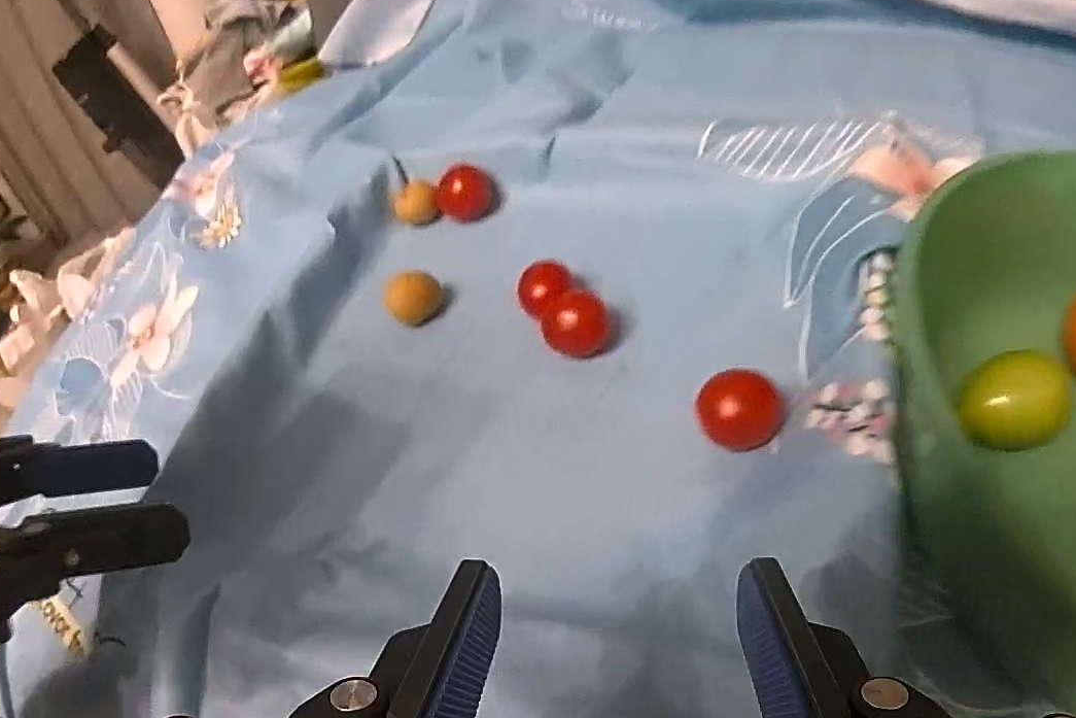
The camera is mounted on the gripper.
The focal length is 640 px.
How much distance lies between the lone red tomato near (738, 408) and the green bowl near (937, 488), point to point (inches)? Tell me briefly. Somewhere around 3.1 in.
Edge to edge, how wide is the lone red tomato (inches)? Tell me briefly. Looks like 1.2 in.
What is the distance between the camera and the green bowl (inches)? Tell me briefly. Around 5.6 in.
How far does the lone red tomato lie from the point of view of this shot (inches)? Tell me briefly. About 8.3 in.
